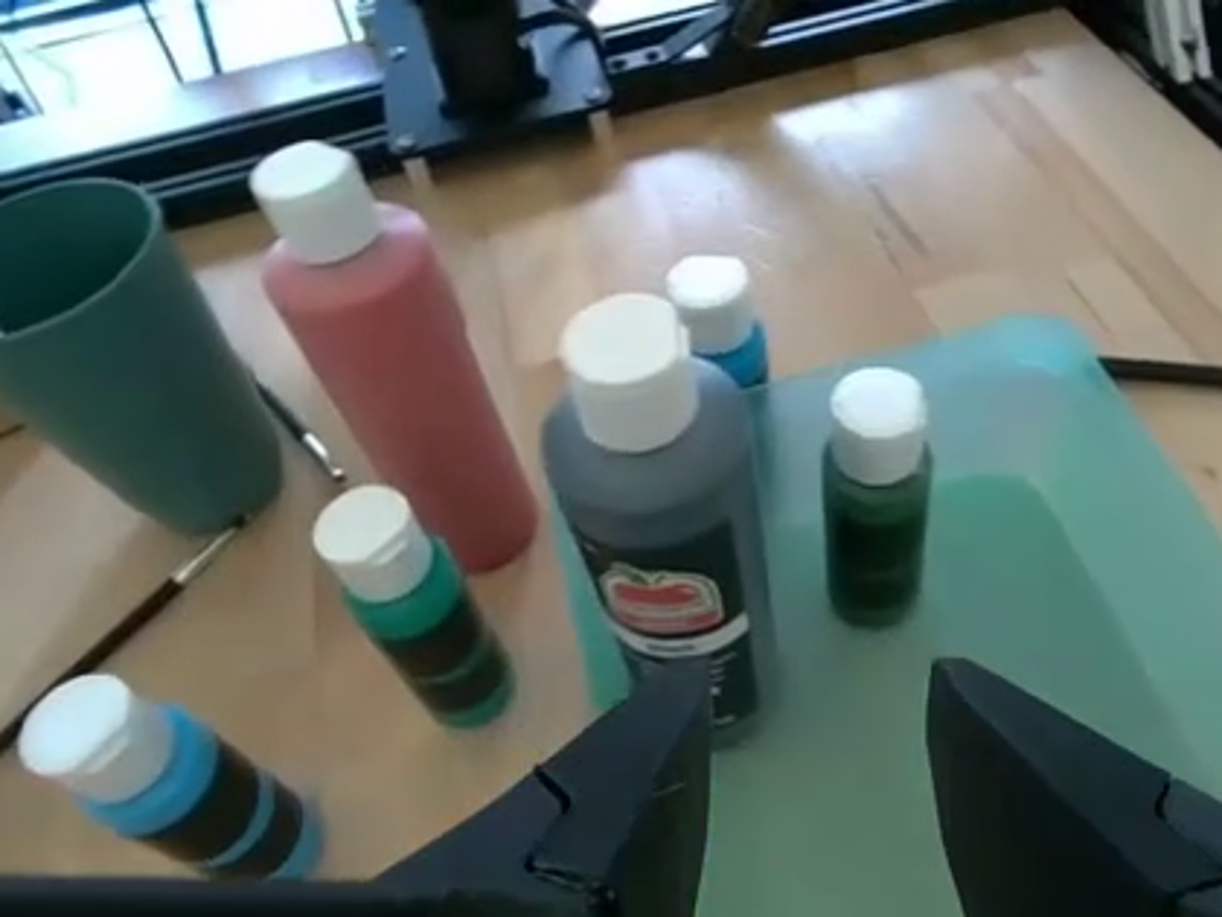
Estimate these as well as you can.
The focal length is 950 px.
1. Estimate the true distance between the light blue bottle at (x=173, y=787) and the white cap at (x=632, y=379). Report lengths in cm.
The white cap at (x=632, y=379) lies at a distance from the light blue bottle at (x=173, y=787) of about 17.0 cm.
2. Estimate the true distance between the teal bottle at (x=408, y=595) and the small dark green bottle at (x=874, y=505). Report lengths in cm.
The small dark green bottle at (x=874, y=505) lies at a distance from the teal bottle at (x=408, y=595) of about 13.8 cm.
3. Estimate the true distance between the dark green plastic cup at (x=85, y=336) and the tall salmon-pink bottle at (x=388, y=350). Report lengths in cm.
The tall salmon-pink bottle at (x=388, y=350) lies at a distance from the dark green plastic cup at (x=85, y=336) of about 10.9 cm.
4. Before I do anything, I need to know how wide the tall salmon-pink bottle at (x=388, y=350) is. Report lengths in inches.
To fit around the tall salmon-pink bottle at (x=388, y=350), the fingers should spread 1.8 in.
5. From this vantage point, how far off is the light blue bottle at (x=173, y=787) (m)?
The light blue bottle at (x=173, y=787) has a depth from the camera of 0.246 m.
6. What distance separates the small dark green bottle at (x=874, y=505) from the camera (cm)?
The small dark green bottle at (x=874, y=505) sits 28.0 cm from the camera.
